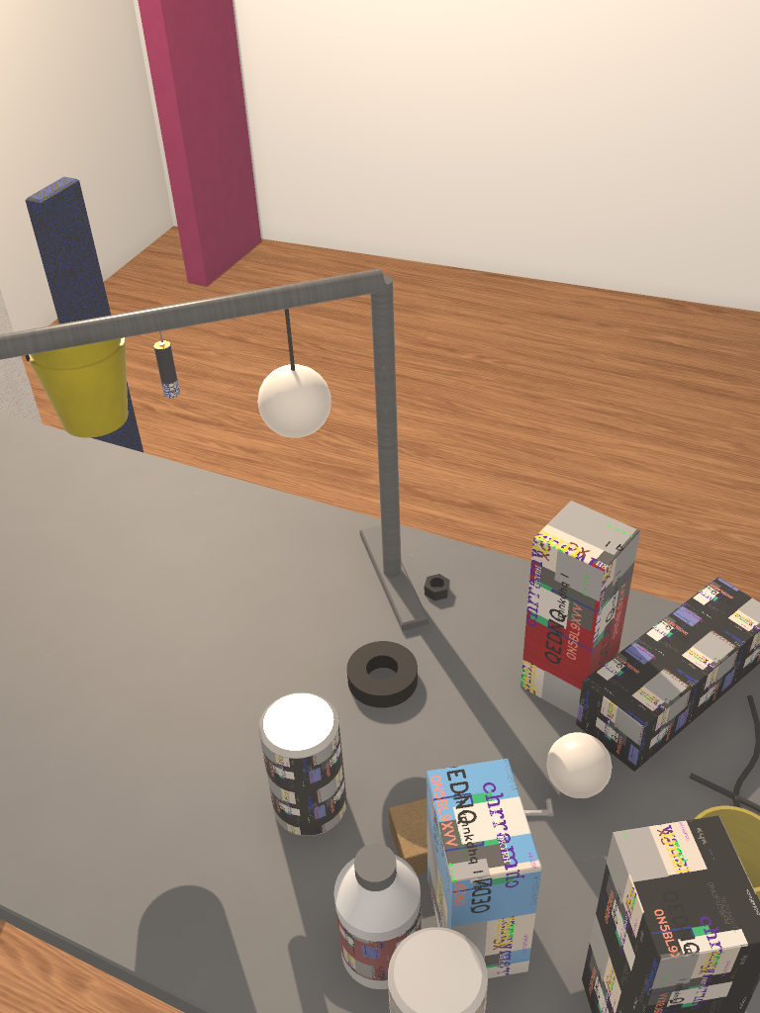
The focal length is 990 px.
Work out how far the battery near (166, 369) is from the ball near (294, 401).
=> 11.5 cm
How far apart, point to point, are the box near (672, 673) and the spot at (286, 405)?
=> 42.9 cm
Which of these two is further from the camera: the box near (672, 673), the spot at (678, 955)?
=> the box near (672, 673)
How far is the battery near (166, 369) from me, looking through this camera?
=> 85.4 cm
